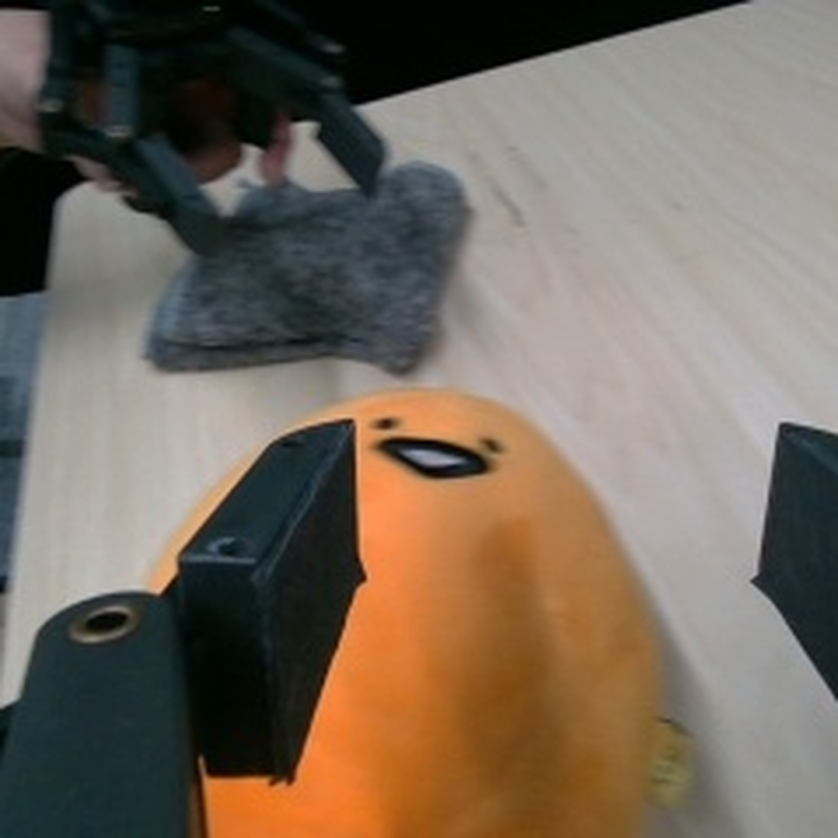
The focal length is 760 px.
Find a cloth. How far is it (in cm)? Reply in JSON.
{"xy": [315, 288], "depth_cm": 34.5}
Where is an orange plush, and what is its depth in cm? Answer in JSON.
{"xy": [480, 734], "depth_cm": 14.7}
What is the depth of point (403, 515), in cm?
16.3
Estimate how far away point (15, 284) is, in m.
1.30
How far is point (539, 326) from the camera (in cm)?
35.9
